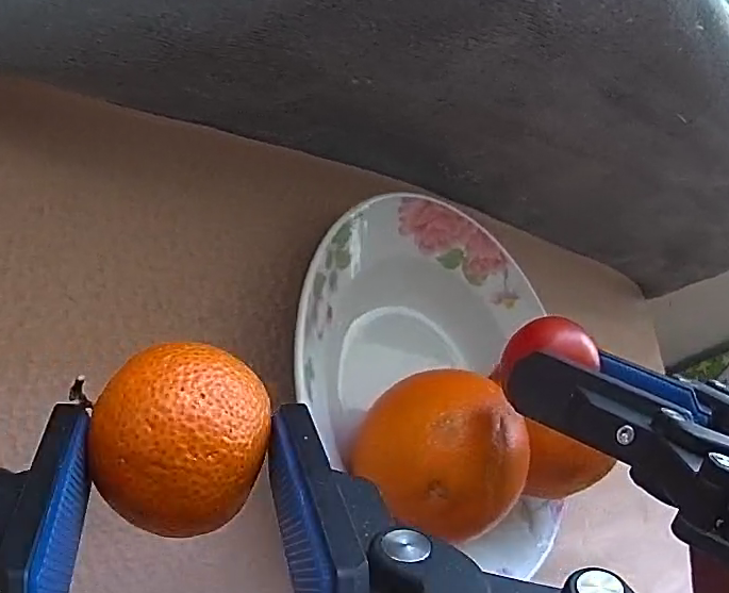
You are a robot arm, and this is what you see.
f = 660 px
Weighing pixel x=290, y=434 against pixel x=380, y=459 for camera distance, the nearer is pixel x=290, y=434.
Of pixel x=210, y=576 and pixel x=549, y=494, the more distant from the viewpoint is pixel x=549, y=494.
In the real scene, pixel x=210, y=576 and pixel x=557, y=562 are separated by 20.8 cm, point to point.
Seen from the camera, pixel x=557, y=562 lies at a depth of 32.4 cm.
